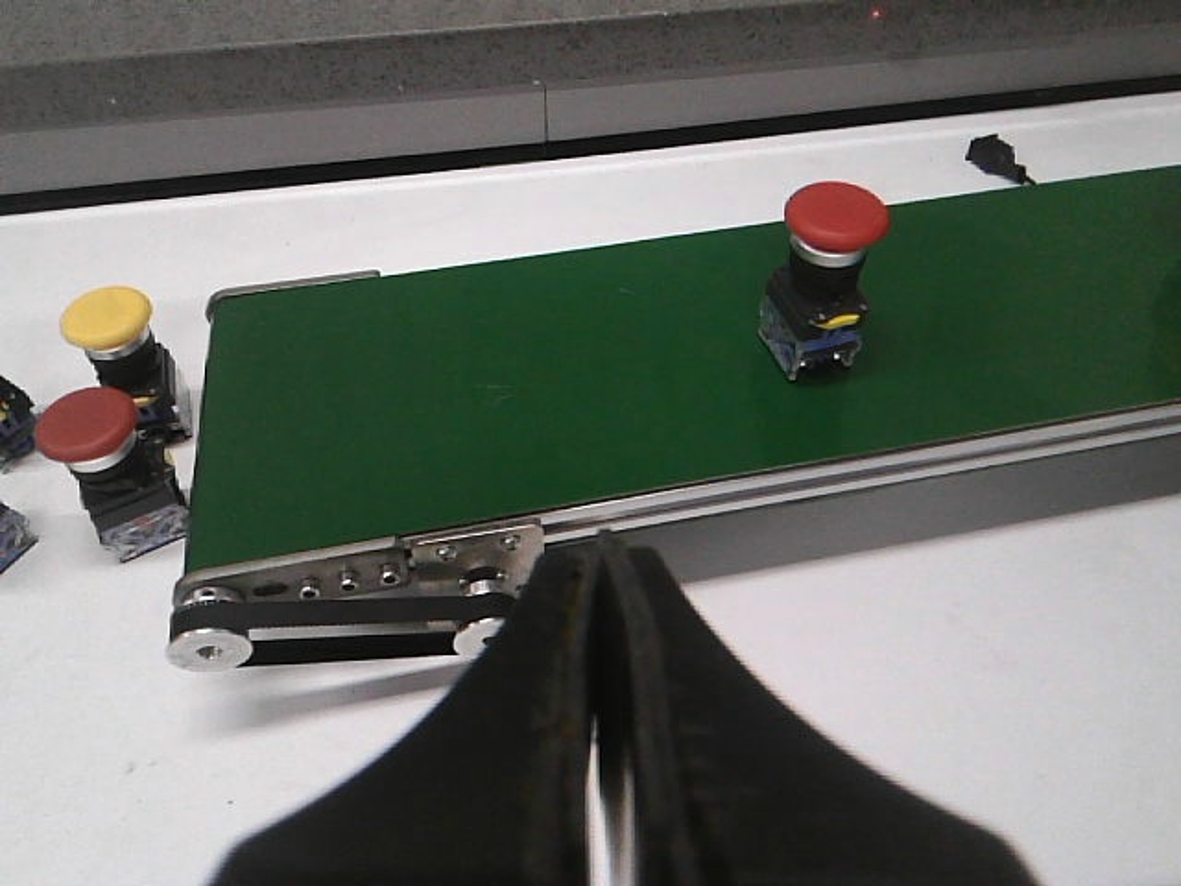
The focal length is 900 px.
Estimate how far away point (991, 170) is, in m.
0.605
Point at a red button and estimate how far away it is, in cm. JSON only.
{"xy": [835, 216], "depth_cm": 33.1}
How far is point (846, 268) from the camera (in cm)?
33.9
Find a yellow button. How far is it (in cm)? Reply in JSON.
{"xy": [104, 318], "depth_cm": 40.3}
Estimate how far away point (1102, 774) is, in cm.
34.3
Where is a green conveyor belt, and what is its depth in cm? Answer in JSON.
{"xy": [445, 397], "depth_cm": 37.9}
